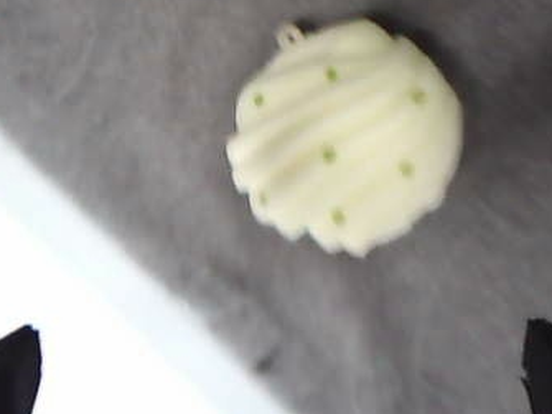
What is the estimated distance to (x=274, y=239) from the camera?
21.1 centimetres

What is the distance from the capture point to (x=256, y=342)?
220 millimetres

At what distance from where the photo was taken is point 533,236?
0.684 feet

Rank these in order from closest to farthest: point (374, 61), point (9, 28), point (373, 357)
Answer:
1. point (374, 61)
2. point (9, 28)
3. point (373, 357)

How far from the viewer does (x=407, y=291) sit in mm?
214

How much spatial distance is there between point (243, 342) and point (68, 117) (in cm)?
8.1

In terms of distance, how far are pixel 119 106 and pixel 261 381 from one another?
3.58 inches

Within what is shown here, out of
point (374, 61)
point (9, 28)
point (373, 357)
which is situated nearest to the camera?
point (374, 61)

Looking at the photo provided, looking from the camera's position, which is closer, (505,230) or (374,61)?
(374,61)

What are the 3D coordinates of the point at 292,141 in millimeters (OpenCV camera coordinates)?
(4, -16, 174)

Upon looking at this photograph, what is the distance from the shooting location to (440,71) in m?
0.20

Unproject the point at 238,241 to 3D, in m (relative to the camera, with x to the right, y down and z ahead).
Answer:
(-0.011, 0.010, 0.211)

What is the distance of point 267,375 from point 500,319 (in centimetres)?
7.0

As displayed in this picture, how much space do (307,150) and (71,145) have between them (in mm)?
69

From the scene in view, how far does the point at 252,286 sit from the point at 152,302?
0.097ft

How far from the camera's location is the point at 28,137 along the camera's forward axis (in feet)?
0.66

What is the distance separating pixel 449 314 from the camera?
216 millimetres

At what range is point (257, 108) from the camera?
0.18 m

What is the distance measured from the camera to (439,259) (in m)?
0.21

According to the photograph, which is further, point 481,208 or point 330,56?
point 481,208

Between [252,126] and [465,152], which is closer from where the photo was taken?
[252,126]

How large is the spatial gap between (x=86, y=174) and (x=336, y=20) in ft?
0.26

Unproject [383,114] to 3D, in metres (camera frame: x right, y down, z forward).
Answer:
(0.025, -0.021, 0.170)
